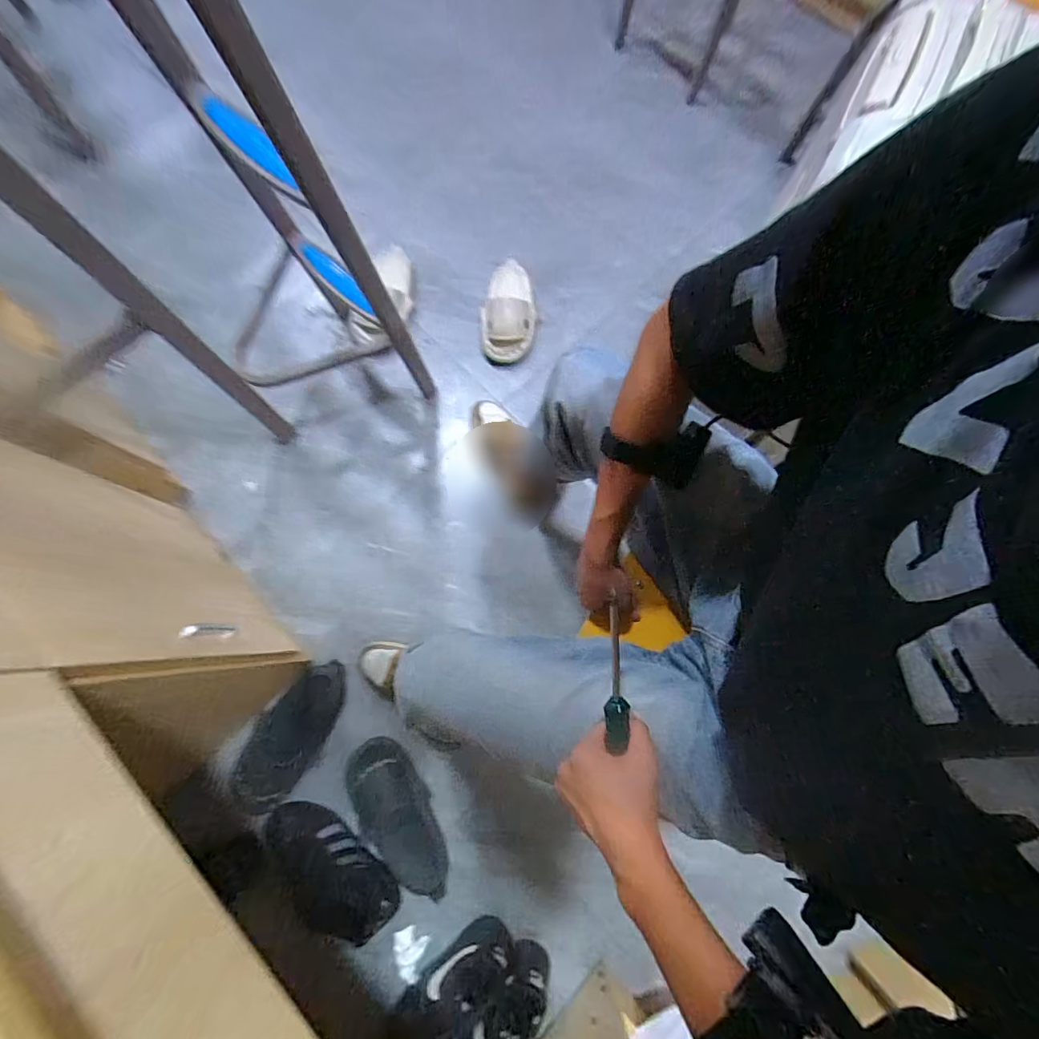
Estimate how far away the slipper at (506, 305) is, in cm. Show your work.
Opposite edges: (509, 258), (509, 365)
Real size across the view ~ 26.2 cm
Size in pixels = 365 - 258 = 107 px
Focal length ~ 460 px
Depth = focal length * real size / size in pixels = 460 * 26.2 / 107 = 112.6 cm
